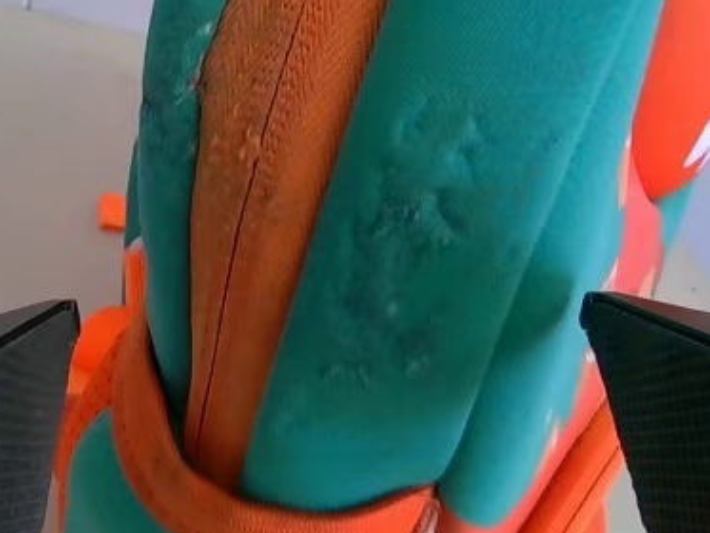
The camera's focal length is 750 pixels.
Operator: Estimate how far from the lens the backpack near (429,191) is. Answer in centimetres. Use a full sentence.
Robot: The z-distance from the camera to the backpack near (429,191) is 8.5 cm.
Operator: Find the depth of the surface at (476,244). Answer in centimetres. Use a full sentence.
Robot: Seen from the camera, the surface at (476,244) lies at a depth of 8.7 cm.
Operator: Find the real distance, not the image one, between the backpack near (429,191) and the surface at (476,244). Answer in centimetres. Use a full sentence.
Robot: A straight line from the backpack near (429,191) to the surface at (476,244) would be 0.8 cm long.
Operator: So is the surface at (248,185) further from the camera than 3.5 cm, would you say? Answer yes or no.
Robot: Yes.
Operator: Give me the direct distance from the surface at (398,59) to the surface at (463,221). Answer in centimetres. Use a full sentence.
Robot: Going straight from the surface at (398,59) to the surface at (463,221) covers 1.9 cm.
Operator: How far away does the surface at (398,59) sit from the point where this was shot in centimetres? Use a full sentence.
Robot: The distance between the lens and the surface at (398,59) is 8.5 cm.
